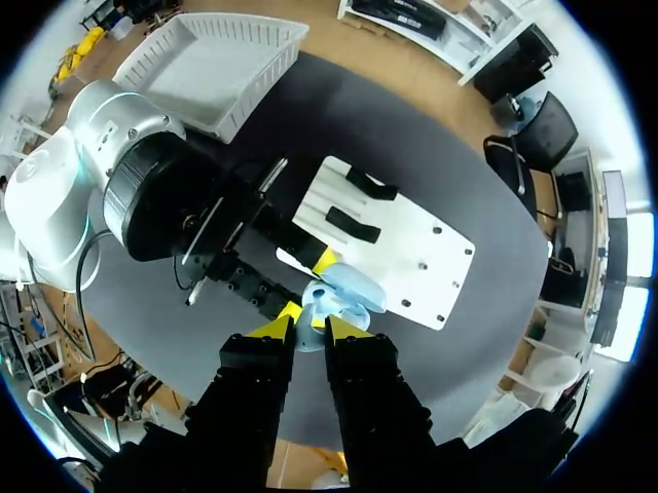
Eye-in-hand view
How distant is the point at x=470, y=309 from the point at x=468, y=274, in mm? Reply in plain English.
Going straight from the point at x=468, y=274 to the point at x=470, y=309 covers 71 millimetres.
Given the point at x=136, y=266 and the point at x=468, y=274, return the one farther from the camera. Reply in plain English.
Of the two, the point at x=136, y=266 and the point at x=468, y=274, the farther is the point at x=468, y=274.
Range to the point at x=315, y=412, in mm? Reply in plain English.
The point at x=315, y=412 lies at roughly 290 millimetres from the camera.
